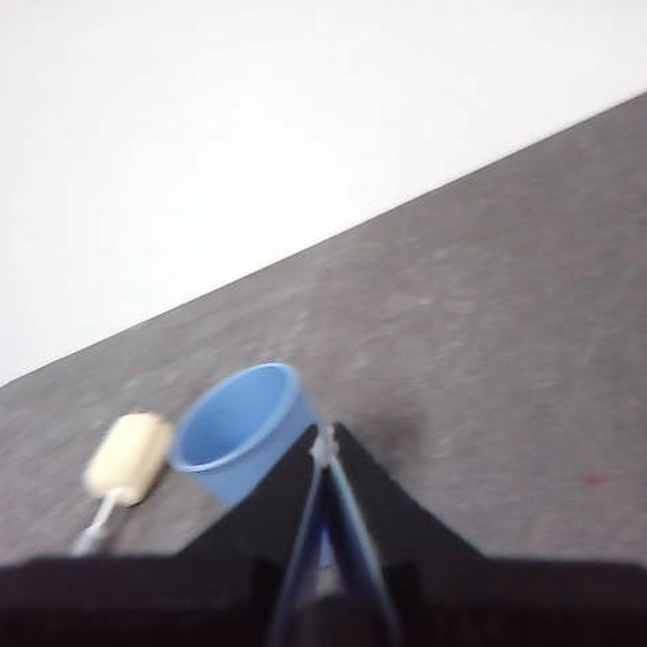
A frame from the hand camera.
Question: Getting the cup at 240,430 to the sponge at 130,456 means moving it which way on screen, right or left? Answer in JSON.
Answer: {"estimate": "left"}

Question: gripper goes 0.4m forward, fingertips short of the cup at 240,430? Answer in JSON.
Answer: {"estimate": false}

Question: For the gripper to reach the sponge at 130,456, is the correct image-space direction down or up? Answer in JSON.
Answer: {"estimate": "down"}

